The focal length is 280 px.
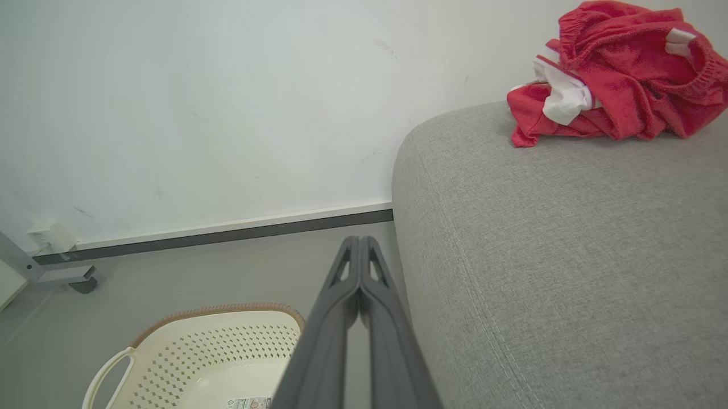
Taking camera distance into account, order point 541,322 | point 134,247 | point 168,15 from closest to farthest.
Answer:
point 541,322
point 168,15
point 134,247

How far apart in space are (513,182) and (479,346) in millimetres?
167

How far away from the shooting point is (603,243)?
0.199 meters

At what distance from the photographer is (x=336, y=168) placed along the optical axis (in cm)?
70.3

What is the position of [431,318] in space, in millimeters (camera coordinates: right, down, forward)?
(66, 86, 260)

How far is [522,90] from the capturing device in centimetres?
31.0

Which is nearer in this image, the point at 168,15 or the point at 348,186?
the point at 168,15

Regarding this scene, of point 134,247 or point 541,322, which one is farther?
point 134,247

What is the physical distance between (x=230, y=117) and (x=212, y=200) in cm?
25.3

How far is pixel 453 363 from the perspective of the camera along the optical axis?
0.217 m

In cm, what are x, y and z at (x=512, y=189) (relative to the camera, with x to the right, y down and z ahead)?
(14.8, -3.7, 27.0)

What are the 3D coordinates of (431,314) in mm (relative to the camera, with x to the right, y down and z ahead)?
(66, 83, 261)

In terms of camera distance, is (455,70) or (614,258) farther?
(455,70)

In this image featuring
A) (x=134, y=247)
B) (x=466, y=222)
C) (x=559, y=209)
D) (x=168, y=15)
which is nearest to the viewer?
(x=559, y=209)

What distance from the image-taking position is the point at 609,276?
0.598ft

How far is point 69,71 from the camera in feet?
1.786

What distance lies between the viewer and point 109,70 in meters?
0.547

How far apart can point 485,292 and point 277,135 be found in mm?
584

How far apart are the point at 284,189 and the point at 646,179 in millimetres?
687

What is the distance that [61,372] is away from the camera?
585 millimetres

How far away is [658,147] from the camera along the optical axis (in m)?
0.251

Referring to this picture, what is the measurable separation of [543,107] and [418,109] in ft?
1.190

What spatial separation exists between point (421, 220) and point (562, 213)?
141 mm
